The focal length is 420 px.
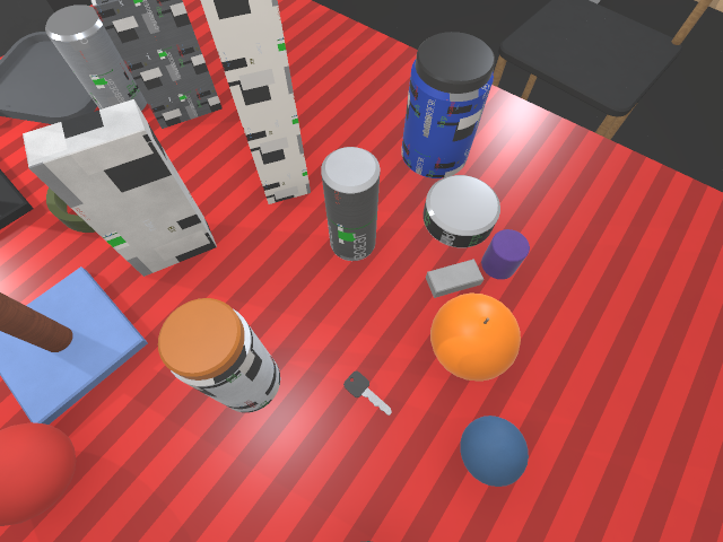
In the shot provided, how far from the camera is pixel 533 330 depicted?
0.442 meters

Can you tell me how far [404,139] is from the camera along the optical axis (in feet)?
1.679

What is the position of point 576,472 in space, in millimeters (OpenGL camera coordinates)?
(197, -185, -381)

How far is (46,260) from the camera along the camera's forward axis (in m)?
0.479

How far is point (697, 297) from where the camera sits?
1.507ft

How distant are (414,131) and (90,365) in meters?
0.420

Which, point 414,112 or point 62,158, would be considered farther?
point 414,112

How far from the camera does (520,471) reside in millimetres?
340

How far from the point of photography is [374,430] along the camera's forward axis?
396 mm

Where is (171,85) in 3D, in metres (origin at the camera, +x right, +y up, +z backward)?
(-0.241, 0.235, -0.526)

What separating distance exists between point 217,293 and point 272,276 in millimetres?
63

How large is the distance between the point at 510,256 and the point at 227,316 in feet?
0.949

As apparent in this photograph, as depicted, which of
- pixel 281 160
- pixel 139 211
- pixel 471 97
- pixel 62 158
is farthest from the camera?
pixel 281 160

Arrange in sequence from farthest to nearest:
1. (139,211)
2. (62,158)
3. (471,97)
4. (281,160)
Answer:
(281,160) > (471,97) > (139,211) > (62,158)

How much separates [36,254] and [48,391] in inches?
6.93

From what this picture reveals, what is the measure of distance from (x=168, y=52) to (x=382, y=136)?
27.8 cm

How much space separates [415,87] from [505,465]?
368mm

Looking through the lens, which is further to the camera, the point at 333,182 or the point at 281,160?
the point at 281,160

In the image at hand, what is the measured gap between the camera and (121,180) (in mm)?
351

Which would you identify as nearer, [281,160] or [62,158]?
[62,158]

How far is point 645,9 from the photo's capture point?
7.023 feet

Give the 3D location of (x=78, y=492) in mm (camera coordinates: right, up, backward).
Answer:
(-254, -199, -372)

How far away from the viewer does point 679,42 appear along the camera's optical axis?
129.3cm
